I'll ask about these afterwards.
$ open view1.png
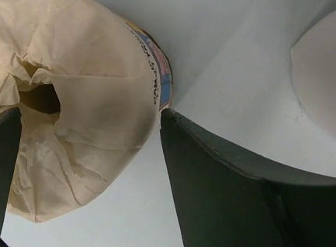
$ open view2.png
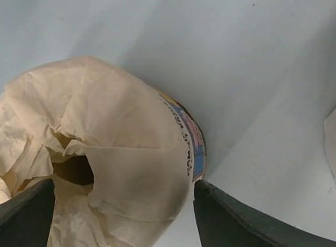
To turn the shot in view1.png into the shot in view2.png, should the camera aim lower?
No.
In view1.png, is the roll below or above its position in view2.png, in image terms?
Above.
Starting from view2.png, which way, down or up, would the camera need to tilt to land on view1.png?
Down.
